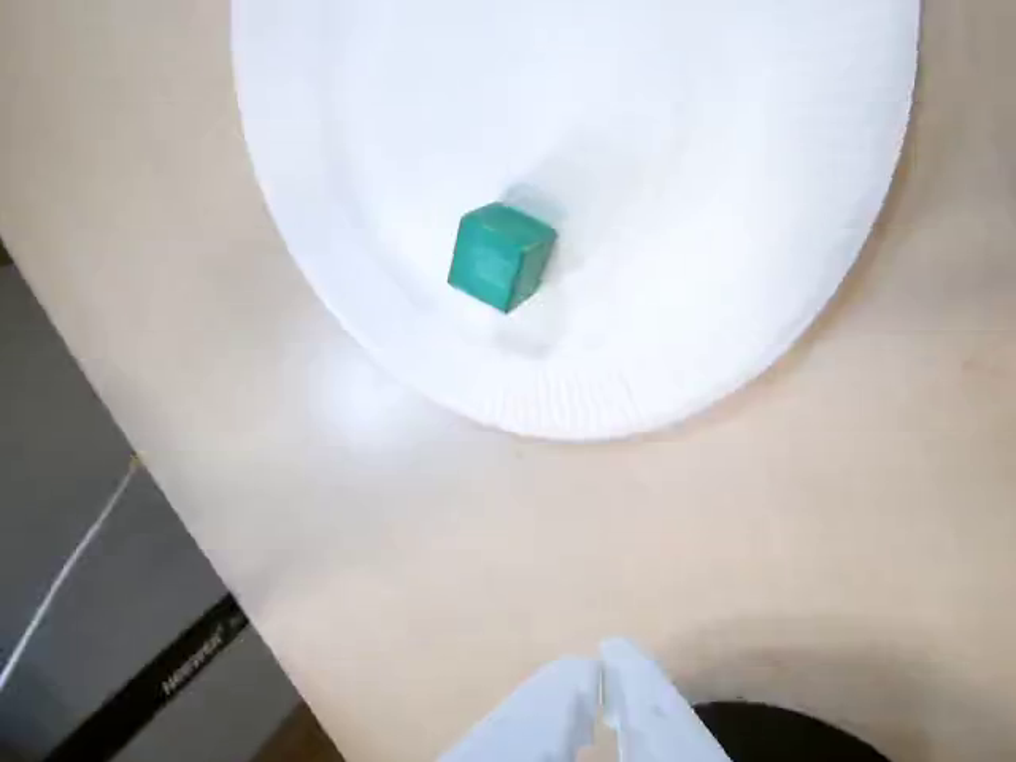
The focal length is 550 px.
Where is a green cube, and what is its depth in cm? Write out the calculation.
Location: (502, 246)
Endpoints: (479, 298), (518, 212)
Span in the image = √((518 - 479)² + (298 - 212)²) = 94 px
True span ≈ 2.9 cm
Distance from the camera = focal length × true span / span in the image = 550 × 2.9 / 94 = 17.0 cm
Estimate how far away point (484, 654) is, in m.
0.312
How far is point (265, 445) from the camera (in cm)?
29.9
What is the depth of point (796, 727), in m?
0.223
